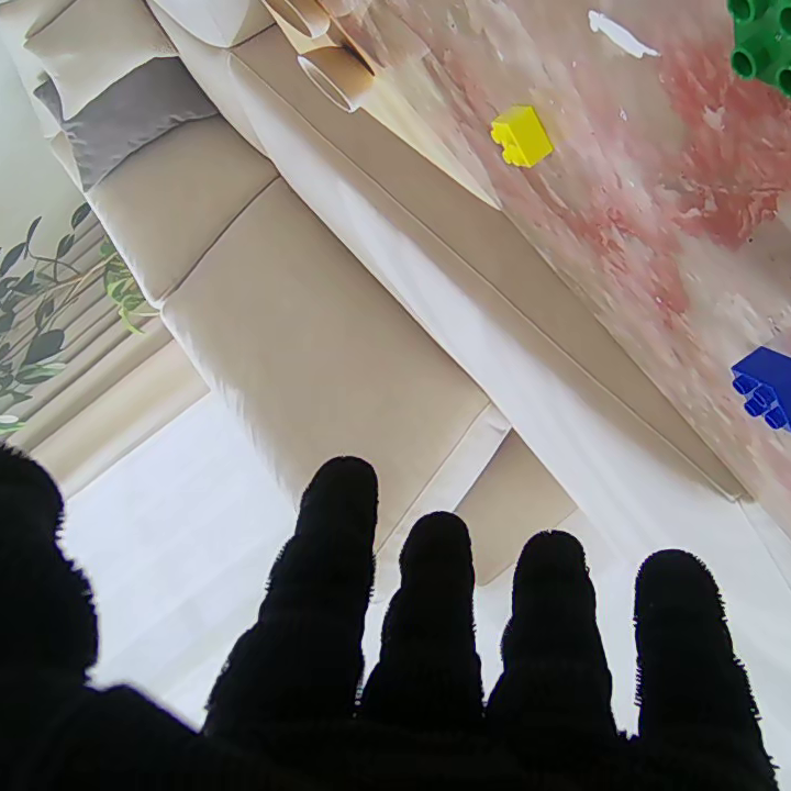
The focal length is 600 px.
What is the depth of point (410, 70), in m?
0.530
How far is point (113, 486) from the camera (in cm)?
64.8
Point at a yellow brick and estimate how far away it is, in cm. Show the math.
Pixel: (522, 135)
Endpoints: (506, 111), (536, 164)
Size in pixels = sqrt((536 - 506)**2 + (164 - 111)**2) = 61 px
Physical size ~ 3.6 cm
Distance = focal length * physical size / size in pixels = 600 * 3.6 / 61 = 35.4 cm
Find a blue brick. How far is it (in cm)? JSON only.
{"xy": [777, 389], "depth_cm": 28.1}
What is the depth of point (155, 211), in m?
0.718
